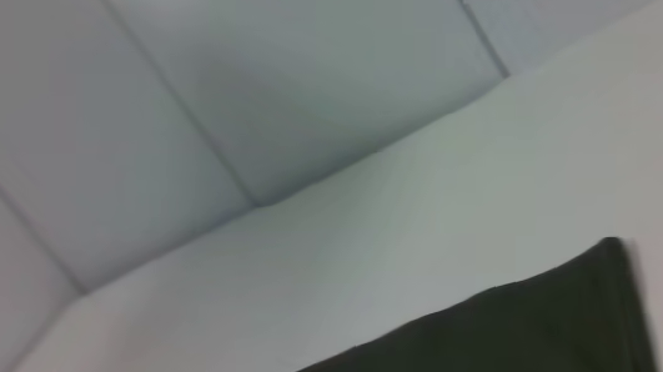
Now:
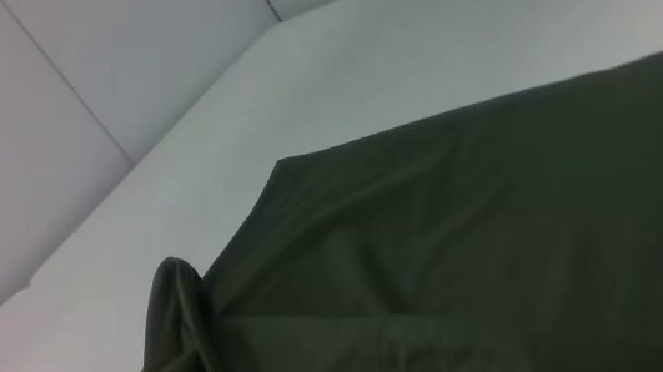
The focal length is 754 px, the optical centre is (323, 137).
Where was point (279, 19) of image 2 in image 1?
[81, 291]
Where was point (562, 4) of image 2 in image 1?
[335, 268]
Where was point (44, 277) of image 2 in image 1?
out of view
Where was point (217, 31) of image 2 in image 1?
[11, 317]
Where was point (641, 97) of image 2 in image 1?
out of view
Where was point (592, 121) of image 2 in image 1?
out of view
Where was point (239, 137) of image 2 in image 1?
out of view
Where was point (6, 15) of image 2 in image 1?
out of view
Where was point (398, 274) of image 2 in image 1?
out of view
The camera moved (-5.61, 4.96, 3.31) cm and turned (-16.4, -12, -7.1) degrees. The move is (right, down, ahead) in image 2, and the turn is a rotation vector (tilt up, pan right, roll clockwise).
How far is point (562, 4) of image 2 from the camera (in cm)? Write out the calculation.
Same point in image 1: (335, 268)
Lens distortion: small
Without the rotation = (335, 268) rotated by (16.4, 12, 7.1) degrees = (493, 61)
Disparity in x = 493 − 562 = -69 px
Pixels from centre = 493 − 323 = 170 px
Depth = (focal length × move right − pixels from centre × move ahead) / disparity = (754 × (-5.61) − 170 × 3.31) / (-69) = (-4229.94 − 562.7) / (-69) = -4792.64 / (-69) = 69.5 cm
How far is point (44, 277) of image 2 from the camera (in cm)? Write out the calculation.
Same point in image 1: out of view, so can't triangulate
Estimated depth ≈ 89.9 cm
